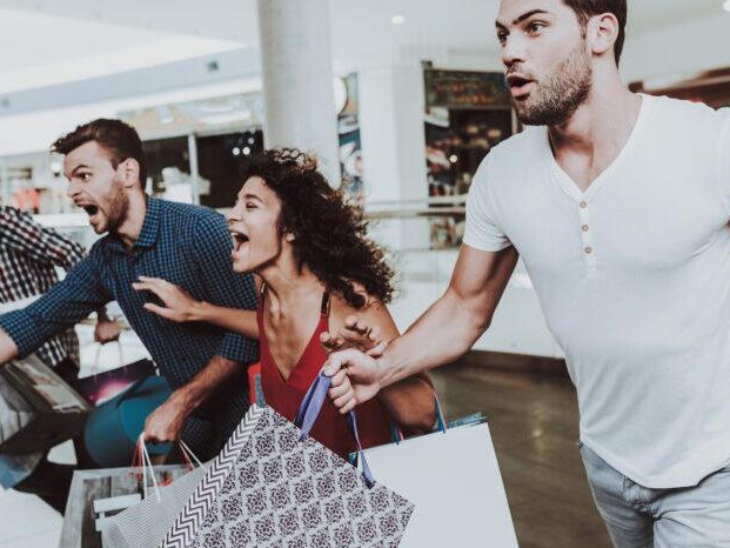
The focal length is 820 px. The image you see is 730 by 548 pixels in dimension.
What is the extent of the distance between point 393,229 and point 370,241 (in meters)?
6.10

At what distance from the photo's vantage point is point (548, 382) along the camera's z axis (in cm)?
647

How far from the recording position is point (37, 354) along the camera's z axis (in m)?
3.32

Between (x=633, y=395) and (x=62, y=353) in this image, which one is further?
(x=62, y=353)

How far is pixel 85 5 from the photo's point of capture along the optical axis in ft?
32.9

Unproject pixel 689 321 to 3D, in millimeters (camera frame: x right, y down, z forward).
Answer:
(629, 91, 1619)

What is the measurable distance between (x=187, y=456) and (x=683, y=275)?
1.35m

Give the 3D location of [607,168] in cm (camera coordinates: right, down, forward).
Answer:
(48, -21, 162)

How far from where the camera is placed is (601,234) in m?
1.62

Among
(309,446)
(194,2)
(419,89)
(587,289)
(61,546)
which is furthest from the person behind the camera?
(419,89)

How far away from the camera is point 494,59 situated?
1654cm

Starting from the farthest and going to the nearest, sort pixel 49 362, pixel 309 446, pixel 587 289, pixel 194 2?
pixel 194 2 > pixel 49 362 > pixel 587 289 > pixel 309 446

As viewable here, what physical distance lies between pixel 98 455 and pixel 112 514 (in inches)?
20.8

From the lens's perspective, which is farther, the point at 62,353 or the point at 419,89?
the point at 419,89

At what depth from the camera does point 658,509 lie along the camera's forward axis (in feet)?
5.63

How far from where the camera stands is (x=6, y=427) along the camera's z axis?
2.80 m

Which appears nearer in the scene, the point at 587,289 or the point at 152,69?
the point at 587,289

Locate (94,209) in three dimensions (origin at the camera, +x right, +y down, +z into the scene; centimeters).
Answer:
(-90, -21, 268)

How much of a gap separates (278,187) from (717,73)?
1343 centimetres

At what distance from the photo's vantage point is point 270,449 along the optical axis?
53.4 inches

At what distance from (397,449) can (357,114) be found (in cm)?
1464

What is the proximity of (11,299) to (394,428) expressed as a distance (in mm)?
2422

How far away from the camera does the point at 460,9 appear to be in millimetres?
12109
